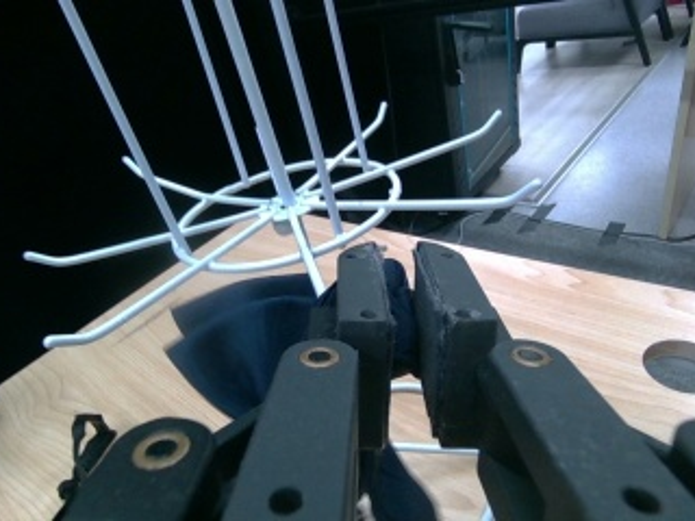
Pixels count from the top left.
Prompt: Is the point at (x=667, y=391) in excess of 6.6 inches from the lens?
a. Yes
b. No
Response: a

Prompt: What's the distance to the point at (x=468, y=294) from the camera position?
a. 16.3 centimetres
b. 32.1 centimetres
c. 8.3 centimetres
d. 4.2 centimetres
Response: c

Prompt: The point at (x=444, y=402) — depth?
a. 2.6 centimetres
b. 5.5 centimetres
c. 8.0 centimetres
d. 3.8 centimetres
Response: c

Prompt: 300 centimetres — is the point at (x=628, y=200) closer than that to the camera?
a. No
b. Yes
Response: b

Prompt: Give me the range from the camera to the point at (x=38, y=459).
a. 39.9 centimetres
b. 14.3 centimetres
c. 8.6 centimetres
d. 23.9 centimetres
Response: a

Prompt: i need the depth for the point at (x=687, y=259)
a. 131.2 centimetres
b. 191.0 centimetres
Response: a

